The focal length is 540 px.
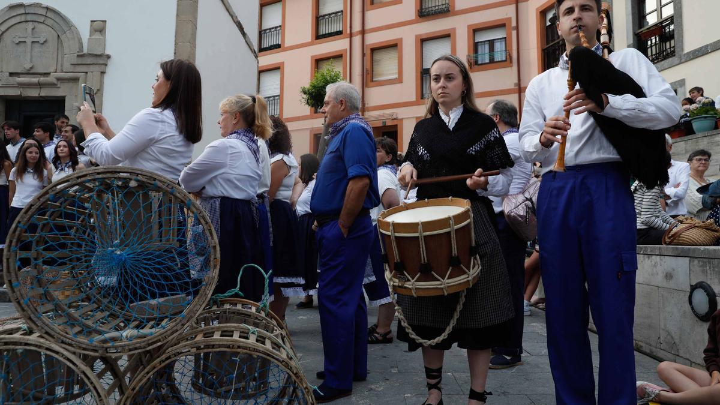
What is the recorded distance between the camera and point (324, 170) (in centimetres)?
347

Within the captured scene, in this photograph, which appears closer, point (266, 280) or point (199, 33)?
point (266, 280)

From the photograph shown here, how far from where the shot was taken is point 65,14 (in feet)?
35.5

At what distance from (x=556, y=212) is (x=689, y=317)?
207 centimetres

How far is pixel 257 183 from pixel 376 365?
1627 millimetres

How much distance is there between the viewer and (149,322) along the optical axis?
7.47 feet

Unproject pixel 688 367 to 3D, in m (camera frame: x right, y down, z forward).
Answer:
(1.90, 0.95, 3.11)

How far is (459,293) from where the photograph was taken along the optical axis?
2561 millimetres

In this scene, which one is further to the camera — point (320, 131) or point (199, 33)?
point (320, 131)

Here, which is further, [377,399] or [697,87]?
[697,87]

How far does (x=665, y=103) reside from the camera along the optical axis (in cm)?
225

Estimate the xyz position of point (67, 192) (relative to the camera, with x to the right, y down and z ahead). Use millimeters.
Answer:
(-1158, -38, 2131)

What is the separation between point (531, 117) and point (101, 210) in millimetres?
2081

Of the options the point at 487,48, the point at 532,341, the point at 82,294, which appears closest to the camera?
the point at 82,294

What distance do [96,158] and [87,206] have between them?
2.04 feet

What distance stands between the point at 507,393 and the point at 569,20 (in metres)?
2.21

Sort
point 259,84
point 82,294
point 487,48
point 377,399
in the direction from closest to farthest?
point 82,294, point 377,399, point 487,48, point 259,84

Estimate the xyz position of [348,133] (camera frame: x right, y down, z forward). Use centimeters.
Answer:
(-7, -43, 339)

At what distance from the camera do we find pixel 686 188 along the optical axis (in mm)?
6332

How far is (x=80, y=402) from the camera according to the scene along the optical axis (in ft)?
7.79

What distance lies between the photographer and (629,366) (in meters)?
2.30

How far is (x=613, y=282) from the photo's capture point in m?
2.31

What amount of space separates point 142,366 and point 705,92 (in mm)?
13924
